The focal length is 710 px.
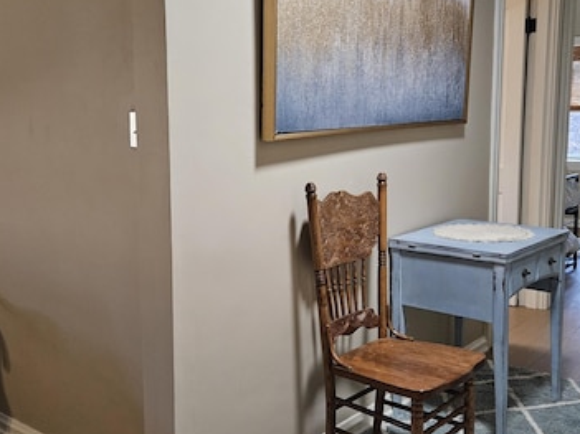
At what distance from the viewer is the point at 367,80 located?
2.62 m

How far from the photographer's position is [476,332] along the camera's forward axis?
3731 mm

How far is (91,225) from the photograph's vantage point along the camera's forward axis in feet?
7.64

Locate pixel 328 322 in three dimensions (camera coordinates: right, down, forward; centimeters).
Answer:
(13, 36, 241)

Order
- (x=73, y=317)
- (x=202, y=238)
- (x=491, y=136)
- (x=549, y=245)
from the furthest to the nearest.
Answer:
(x=491, y=136)
(x=549, y=245)
(x=73, y=317)
(x=202, y=238)

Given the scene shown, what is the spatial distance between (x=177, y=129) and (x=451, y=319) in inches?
79.7

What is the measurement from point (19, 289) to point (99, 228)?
58 cm

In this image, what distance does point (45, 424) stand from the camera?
264 cm

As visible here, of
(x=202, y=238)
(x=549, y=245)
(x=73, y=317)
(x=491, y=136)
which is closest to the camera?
(x=202, y=238)

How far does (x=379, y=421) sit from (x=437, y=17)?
1644mm

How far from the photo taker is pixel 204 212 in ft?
6.70

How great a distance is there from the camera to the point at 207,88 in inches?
78.9

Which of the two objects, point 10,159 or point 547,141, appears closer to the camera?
point 10,159

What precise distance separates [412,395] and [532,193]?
2.48 meters

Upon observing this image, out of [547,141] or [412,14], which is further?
[547,141]

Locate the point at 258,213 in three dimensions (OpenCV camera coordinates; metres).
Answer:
(-0.10, -0.01, 2.24)

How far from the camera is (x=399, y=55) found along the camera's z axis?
278 cm

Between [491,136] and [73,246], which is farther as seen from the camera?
[491,136]

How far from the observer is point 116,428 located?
2385mm

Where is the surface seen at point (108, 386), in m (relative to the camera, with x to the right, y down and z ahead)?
(-0.61, 0.57, 2.39)

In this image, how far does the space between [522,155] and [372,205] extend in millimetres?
1998

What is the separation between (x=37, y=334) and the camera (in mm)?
2605

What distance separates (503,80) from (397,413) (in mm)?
2028
